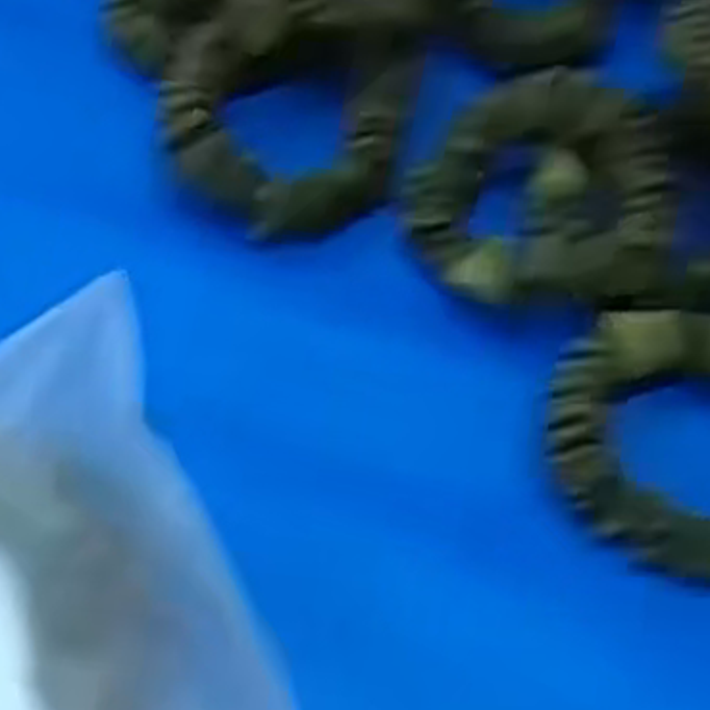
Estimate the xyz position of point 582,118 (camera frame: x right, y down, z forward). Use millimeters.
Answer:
(54, -56, 358)

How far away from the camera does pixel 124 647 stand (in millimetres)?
276

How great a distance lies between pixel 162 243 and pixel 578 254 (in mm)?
102

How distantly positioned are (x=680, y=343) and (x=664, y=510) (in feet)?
0.14

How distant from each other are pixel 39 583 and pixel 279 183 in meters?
0.13

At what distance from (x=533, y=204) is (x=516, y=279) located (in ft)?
0.10

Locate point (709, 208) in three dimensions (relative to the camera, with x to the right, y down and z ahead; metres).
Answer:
(0.085, -0.035, 0.358)

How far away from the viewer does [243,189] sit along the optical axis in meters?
0.36

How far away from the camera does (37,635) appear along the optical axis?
27.1cm

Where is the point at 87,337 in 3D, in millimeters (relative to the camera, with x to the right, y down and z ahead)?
(-59, -4, 323)

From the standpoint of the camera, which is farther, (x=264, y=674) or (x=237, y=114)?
(x=237, y=114)

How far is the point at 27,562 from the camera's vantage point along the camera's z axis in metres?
0.28

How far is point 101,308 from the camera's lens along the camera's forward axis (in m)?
0.33

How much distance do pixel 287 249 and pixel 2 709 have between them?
0.14 meters

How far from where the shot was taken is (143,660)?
0.907ft

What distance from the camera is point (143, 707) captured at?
0.27 meters

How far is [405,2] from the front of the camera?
36.6 centimetres

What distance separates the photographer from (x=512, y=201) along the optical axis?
1.219ft

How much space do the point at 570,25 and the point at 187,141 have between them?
106 mm
